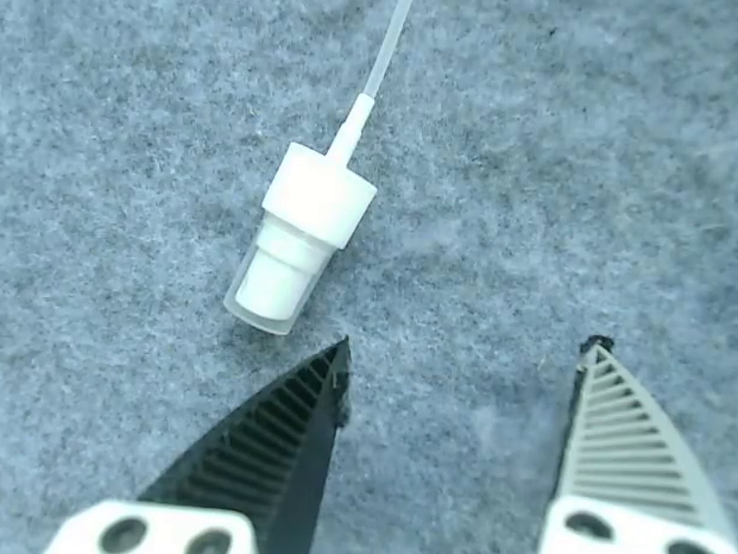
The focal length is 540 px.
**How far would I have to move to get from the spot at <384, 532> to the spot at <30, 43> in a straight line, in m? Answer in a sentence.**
My estimate is 0.16 metres.

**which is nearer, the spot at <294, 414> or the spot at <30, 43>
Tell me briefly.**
The spot at <294, 414>, I think.

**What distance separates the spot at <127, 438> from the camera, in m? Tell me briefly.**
Estimated at 0.14 metres.

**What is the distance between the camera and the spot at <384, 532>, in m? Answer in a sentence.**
Its depth is about 0.13 metres.

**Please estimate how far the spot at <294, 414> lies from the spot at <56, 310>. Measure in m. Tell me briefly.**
Around 0.08 metres, point to point.

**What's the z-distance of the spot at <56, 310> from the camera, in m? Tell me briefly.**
Estimated at 0.15 metres.

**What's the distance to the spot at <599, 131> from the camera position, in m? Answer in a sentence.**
That's 0.13 metres.

